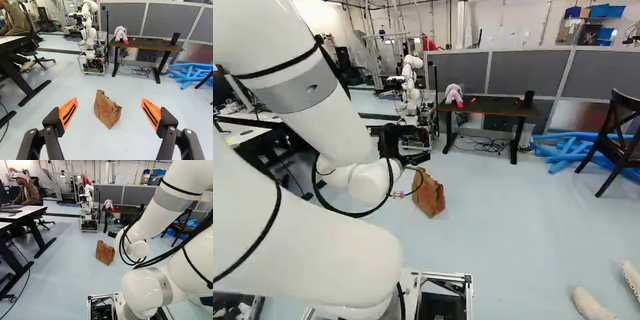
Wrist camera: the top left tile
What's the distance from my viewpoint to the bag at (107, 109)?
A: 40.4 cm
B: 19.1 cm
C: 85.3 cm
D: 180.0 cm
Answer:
C: 85.3 cm
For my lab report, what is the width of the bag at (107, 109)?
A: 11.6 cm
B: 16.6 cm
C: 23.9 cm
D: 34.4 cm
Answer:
D: 34.4 cm
